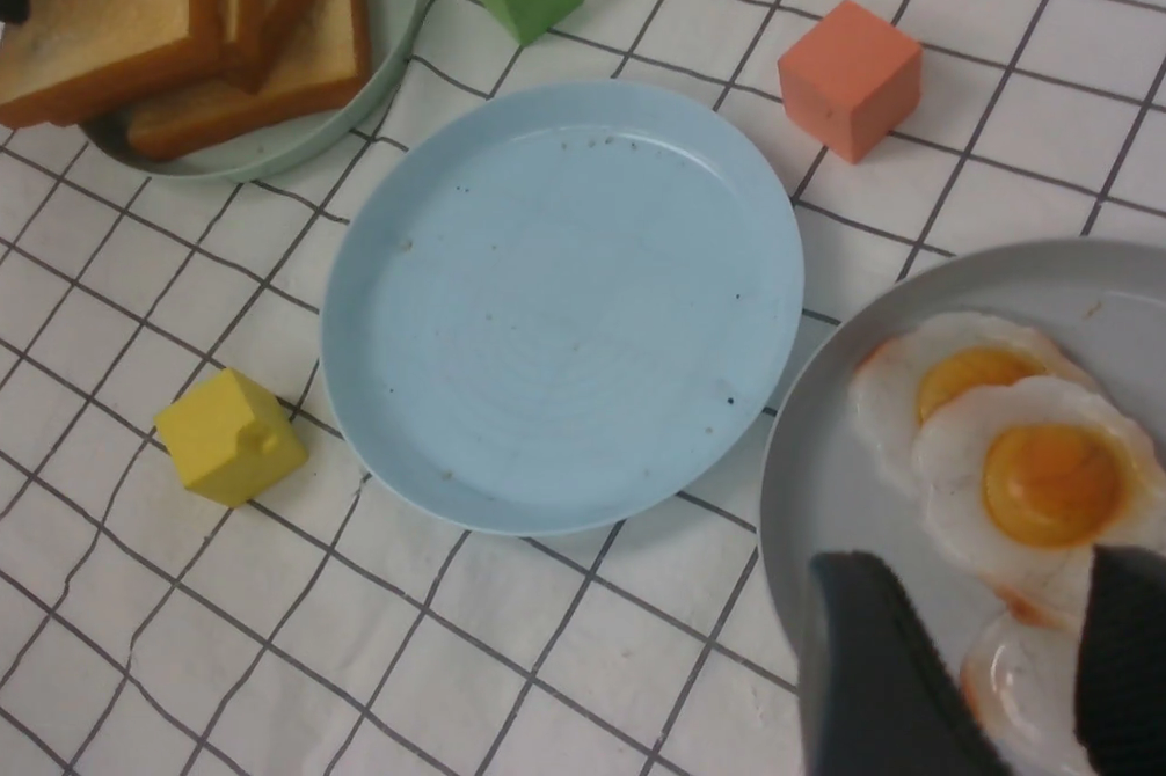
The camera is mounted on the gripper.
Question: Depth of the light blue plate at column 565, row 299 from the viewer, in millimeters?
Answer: 412 millimeters

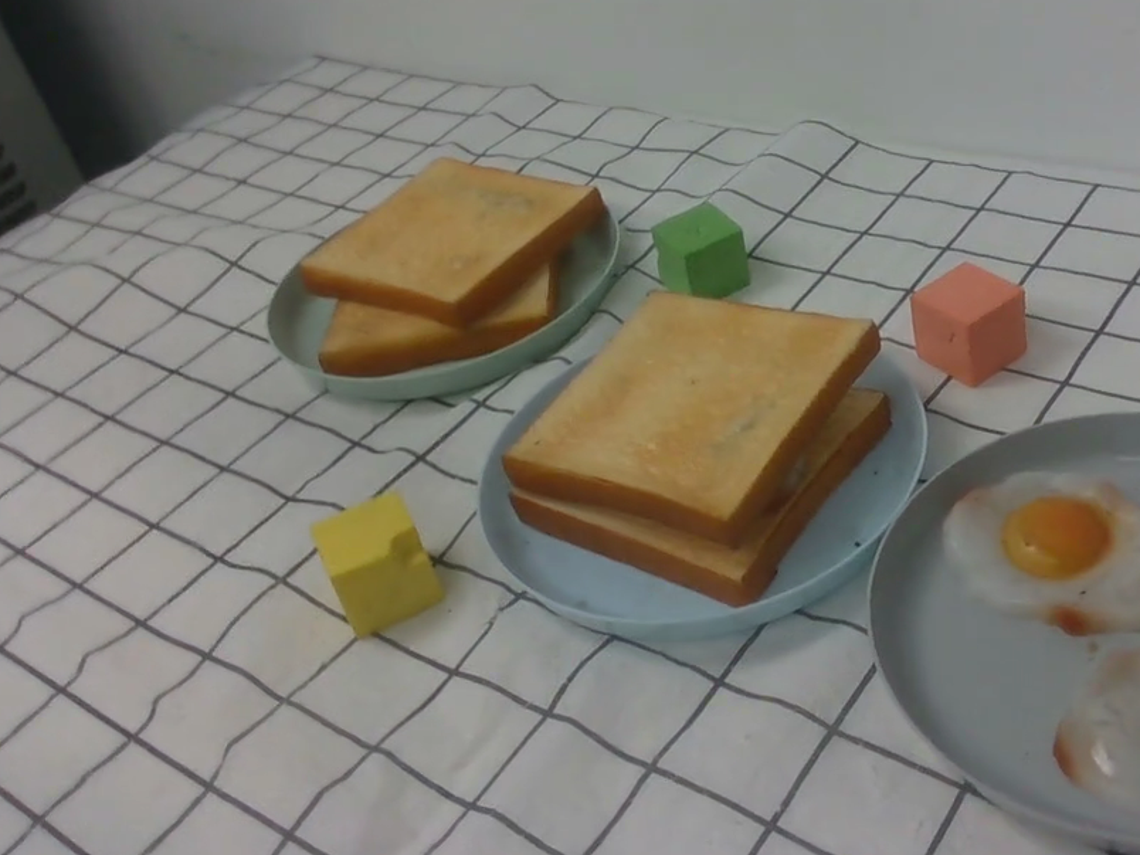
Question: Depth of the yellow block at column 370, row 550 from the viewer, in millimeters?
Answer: 499 millimeters

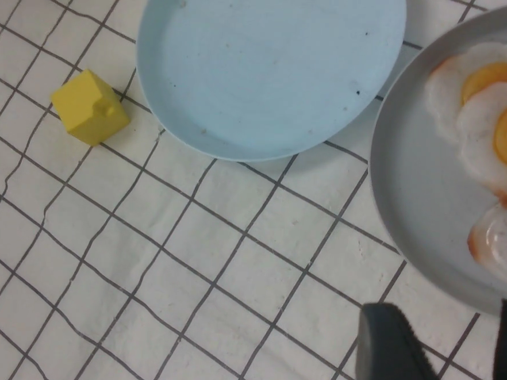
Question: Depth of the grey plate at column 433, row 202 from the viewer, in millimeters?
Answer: 316 millimeters

